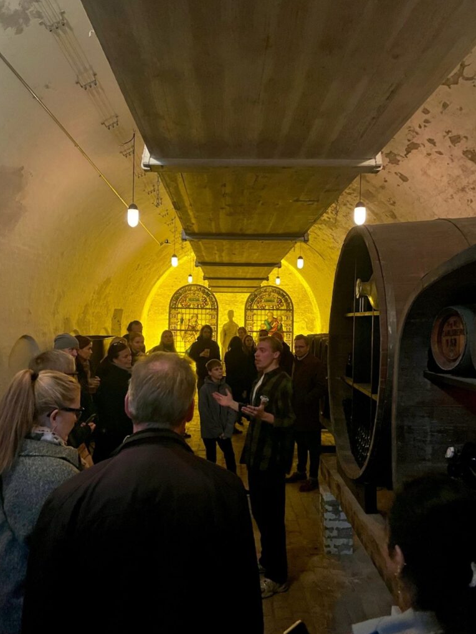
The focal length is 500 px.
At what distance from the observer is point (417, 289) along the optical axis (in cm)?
208

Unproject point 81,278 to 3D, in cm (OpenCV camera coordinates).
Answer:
(-292, -72, 943)

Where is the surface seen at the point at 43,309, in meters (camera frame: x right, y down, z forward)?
(-2.96, -0.11, 7.65)

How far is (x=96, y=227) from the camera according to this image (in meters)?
8.78

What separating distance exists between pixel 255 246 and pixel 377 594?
204 inches

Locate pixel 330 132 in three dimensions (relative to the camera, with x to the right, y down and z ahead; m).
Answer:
(0.60, -1.20, 3.27)

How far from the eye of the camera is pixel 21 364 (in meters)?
6.86

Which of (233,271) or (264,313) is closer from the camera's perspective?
(233,271)

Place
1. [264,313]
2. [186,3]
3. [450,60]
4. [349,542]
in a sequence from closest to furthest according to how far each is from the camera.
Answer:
1. [186,3]
2. [450,60]
3. [349,542]
4. [264,313]

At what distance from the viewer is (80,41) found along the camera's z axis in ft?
14.4

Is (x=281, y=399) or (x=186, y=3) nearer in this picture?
(x=186, y=3)

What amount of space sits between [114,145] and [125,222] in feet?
11.3

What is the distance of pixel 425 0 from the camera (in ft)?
6.39

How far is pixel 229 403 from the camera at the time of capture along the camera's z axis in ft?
12.0

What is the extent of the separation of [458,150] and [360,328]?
315cm

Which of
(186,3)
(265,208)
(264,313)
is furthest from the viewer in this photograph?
(264,313)

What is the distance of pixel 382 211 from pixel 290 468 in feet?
18.5

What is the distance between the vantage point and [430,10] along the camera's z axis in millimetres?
2012

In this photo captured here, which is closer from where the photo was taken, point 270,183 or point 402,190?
point 270,183

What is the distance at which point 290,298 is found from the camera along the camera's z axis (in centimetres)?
1928

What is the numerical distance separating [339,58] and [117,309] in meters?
11.6

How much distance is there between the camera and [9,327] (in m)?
6.41

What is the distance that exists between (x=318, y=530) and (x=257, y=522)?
4.42 feet
